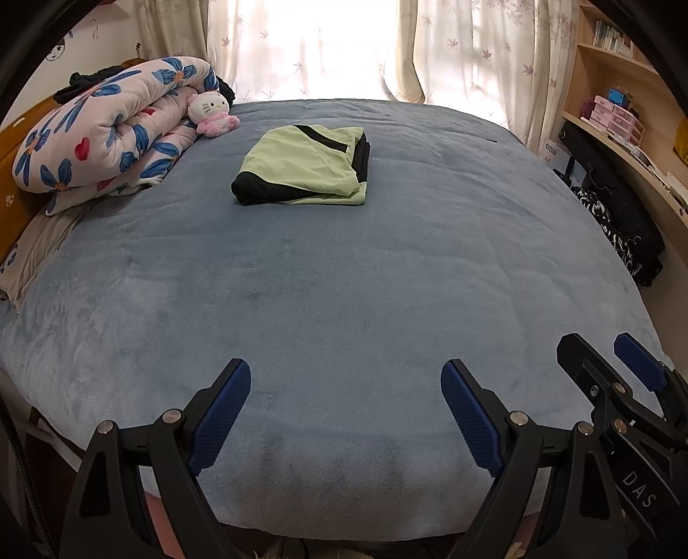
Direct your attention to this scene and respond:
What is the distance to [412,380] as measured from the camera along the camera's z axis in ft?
0.891

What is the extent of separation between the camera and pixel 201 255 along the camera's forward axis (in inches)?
15.54

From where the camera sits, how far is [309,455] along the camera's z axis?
0.216 meters

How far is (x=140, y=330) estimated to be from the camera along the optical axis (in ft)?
0.967

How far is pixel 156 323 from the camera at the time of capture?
304mm

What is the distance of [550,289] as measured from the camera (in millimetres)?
364

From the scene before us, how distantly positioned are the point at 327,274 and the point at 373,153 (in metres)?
0.451

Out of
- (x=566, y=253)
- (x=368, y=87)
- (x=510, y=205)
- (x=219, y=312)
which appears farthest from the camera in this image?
(x=368, y=87)

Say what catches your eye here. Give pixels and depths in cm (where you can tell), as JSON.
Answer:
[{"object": "rolled floral quilt", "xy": [108, 133]}, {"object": "blue bed cover", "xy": [344, 280], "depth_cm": 36.3}, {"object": "black bag", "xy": [615, 207]}, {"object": "white plush cat", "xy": [211, 114], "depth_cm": 71.2}]

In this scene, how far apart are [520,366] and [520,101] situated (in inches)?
56.42

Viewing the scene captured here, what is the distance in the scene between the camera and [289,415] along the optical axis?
0.243m

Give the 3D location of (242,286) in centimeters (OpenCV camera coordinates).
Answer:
(-14.0, -0.7, 35.3)

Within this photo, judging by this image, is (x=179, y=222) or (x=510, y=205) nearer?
(x=179, y=222)

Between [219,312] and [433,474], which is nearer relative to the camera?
[433,474]

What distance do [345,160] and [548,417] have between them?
0.590 metres

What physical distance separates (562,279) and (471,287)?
0.770 ft

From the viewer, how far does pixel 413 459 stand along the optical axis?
21.4cm

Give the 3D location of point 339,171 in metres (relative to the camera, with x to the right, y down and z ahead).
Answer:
(-0.006, -0.243, 0.502)
